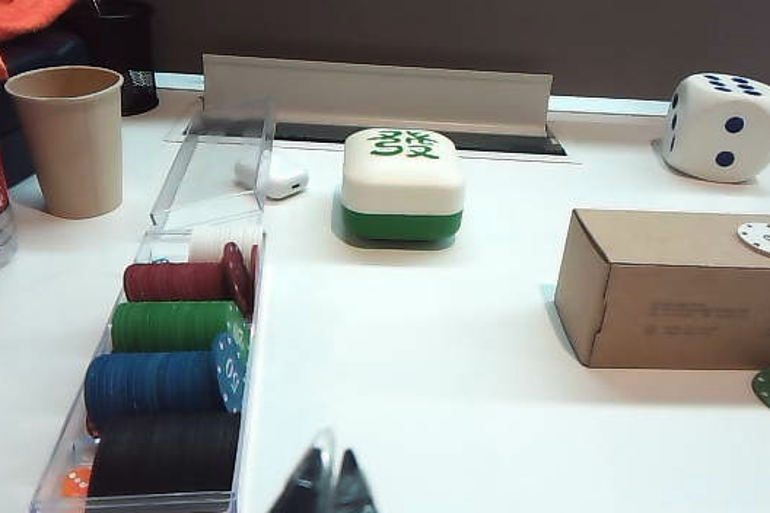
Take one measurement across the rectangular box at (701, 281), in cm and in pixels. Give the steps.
Actual size ≈ 9.0 cm
Edge pixels: (699, 368), (703, 212)
Size in pixels = √((703 − 699)² + (368 − 212)²) = 156 px
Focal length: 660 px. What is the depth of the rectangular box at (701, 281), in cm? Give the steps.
Distance = focal length × actual size / size in pixels = 660 × 9.0 / 156 = 38.1 cm
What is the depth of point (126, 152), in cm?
58.7
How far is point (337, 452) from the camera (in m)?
0.303
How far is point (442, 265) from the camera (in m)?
0.452
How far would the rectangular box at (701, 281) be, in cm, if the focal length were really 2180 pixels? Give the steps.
Distance = focal length × actual size / size in pixels = 2180 × 9.0 / 156 = 125.8 cm
